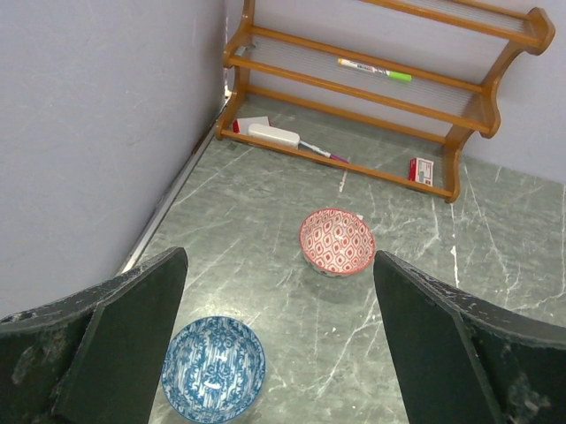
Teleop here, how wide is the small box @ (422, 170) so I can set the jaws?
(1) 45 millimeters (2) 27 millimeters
1
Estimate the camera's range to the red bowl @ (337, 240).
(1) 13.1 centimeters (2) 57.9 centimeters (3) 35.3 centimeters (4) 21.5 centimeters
2
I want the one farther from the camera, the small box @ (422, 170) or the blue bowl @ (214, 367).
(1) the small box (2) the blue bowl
1
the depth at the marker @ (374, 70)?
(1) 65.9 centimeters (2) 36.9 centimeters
1
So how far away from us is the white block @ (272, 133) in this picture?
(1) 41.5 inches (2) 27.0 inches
2
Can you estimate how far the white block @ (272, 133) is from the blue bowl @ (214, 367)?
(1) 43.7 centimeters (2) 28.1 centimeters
1
